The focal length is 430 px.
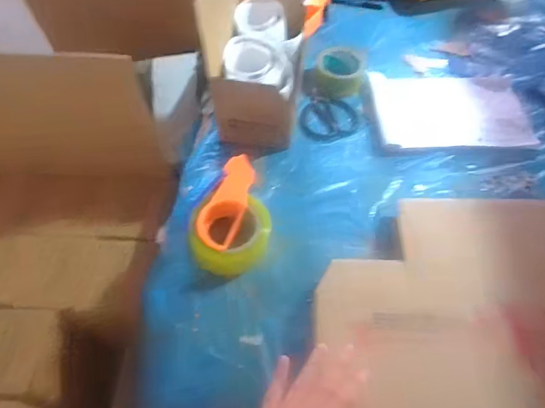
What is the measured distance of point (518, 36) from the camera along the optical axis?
93.5 centimetres

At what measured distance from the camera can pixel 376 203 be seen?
67.8 centimetres

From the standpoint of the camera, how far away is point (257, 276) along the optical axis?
60.0 cm

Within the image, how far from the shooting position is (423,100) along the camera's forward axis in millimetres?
799

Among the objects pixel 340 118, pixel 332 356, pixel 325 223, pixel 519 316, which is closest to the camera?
pixel 332 356

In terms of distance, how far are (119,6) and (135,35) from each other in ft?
0.24

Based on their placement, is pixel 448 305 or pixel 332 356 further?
pixel 448 305

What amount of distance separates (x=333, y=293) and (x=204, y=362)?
19.1 centimetres

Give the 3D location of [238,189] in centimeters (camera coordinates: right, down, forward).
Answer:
(-4.7, -2.1, 62.1)

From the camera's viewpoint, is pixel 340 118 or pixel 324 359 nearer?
pixel 324 359

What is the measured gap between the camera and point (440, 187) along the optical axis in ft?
2.29

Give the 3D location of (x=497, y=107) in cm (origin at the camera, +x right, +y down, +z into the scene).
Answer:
(41.2, -17.5, 75.6)

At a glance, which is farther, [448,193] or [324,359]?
[448,193]

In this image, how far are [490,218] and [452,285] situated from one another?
0.366 ft

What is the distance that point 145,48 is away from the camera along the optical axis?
1.14 meters

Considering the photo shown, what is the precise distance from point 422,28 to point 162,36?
651 millimetres

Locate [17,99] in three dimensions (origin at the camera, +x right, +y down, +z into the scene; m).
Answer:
(-0.546, -0.225, 0.961)

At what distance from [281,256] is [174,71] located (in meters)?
0.66

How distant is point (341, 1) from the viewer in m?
1.02

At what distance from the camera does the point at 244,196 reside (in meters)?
0.61

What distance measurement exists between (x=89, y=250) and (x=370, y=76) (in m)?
0.61

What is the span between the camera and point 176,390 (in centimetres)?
55.3

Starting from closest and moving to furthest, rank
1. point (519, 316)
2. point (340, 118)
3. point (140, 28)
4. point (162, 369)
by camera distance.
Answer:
point (519, 316), point (162, 369), point (340, 118), point (140, 28)
